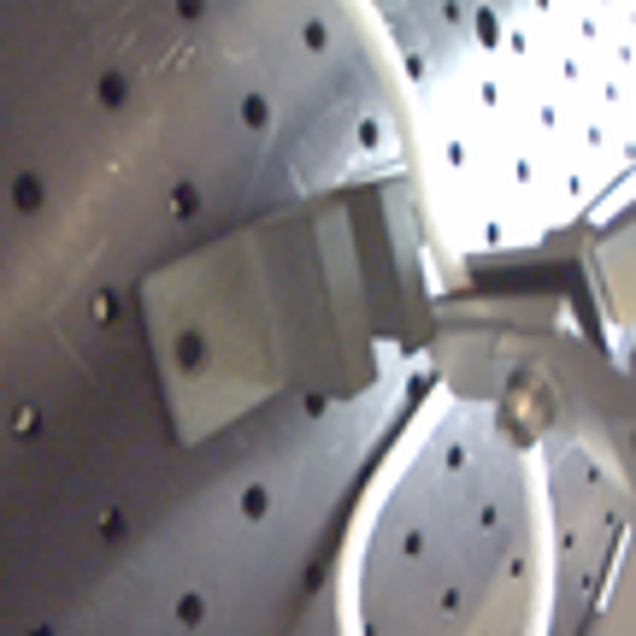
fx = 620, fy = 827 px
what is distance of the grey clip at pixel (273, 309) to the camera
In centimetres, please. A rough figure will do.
14 centimetres.
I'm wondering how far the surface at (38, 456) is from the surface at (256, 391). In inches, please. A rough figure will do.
2 inches
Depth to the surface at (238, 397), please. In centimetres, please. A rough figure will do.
Looks like 13 centimetres.
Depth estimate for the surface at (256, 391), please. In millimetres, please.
It's roughly 137 millimetres from the lens.
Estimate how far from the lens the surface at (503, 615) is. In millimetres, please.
Somewhere near 200 millimetres.
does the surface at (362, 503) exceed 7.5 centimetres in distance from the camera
Yes
